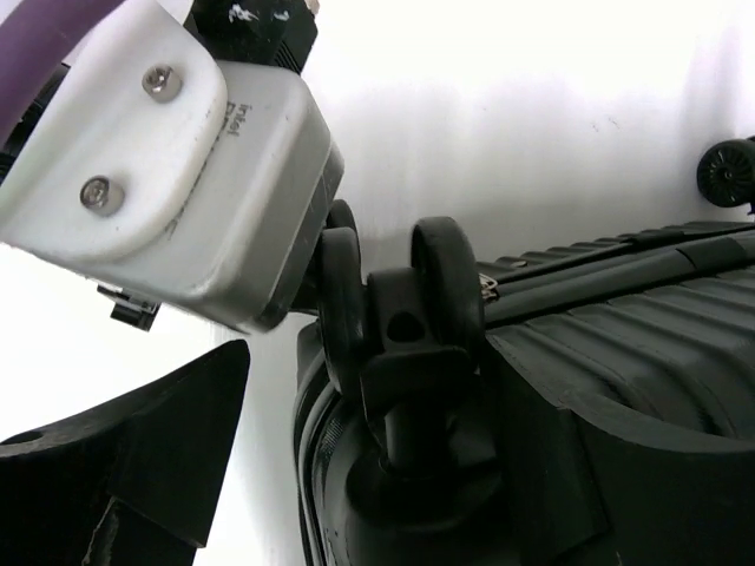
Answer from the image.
To get the luggage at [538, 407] sharp after focusing on the wheel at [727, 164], would the focus have to move farther out? -> no
If the image were mirrored left-to-right, which side would the luggage be on relative to the wheel, left or right? -> right
A bar sliding in from the left side of the image would reach which one last, the luggage or the wheel? -> the wheel
If the luggage were moved to exactly where the wheel is, would it look bigger in the photo? -> no
If the picture loses rows of pixels from its top, does the luggage outlast the wheel? -> yes
